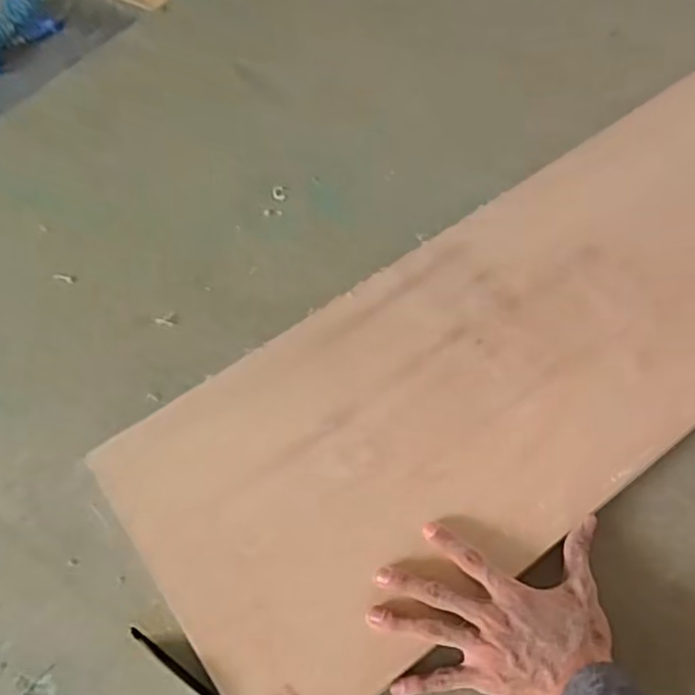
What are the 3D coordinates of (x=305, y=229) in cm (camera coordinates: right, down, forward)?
(-3.7, -13.0, 78.9)

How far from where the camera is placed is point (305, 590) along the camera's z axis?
535 mm

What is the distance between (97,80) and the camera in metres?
0.965

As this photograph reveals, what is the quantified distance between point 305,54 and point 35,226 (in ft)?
1.320

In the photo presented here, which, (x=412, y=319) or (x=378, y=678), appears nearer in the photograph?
(x=378, y=678)

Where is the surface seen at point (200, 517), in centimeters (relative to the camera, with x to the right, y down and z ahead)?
(-11.5, 14.5, 57.9)

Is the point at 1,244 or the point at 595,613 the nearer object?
the point at 595,613

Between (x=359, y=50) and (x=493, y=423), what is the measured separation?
580 millimetres

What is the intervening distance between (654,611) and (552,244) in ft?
1.222

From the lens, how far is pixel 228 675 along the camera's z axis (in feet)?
1.675

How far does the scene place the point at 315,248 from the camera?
77.0 cm

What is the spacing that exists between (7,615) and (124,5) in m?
2.404

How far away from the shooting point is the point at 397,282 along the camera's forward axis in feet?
2.252

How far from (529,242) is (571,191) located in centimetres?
7.9

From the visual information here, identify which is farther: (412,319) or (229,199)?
(229,199)

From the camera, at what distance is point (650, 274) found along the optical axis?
63.8cm

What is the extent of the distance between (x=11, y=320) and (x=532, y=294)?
21.34 inches

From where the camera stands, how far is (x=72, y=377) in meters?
0.725

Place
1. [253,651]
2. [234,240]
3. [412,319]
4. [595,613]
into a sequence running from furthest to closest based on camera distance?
1. [234,240]
2. [412,319]
3. [253,651]
4. [595,613]

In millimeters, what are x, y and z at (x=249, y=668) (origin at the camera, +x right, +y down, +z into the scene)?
(-70, 246, 508)

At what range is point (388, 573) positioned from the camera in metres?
0.523

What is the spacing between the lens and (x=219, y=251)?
77.6cm

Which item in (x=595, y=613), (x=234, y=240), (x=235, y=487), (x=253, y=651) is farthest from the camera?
(x=234, y=240)
